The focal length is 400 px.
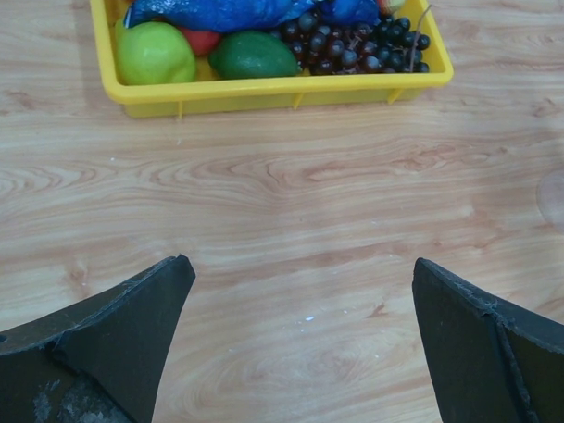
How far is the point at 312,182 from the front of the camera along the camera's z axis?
1.427 ft

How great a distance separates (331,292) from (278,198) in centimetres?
11.1

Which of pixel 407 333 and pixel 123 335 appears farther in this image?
pixel 407 333

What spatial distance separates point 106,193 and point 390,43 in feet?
1.16

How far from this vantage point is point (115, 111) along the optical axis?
1.326ft

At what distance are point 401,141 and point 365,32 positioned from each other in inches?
5.17

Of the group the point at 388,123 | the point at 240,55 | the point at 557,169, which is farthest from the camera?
the point at 557,169

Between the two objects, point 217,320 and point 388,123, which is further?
point 388,123

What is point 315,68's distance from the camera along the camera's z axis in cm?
44.1

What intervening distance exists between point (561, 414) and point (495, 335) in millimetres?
22

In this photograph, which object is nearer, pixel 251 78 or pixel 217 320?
pixel 217 320

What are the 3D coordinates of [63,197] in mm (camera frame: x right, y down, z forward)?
(-196, -12, 368)

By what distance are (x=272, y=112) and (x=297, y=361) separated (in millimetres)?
264

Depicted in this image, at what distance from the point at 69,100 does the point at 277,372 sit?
327mm

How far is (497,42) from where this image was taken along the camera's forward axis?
23.08 inches

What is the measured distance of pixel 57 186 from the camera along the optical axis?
1.211 feet

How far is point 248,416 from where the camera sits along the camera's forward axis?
0.35 m

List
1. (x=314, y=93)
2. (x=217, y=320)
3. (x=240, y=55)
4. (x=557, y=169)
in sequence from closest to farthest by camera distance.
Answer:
(x=217, y=320) → (x=240, y=55) → (x=314, y=93) → (x=557, y=169)

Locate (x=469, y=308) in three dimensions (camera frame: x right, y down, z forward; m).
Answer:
(0.047, 0.024, 0.097)

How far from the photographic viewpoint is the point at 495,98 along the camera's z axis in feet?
1.80

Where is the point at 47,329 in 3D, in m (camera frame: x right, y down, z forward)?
(-0.047, 0.024, 0.082)

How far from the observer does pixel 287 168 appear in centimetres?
43.2

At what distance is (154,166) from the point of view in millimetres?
397
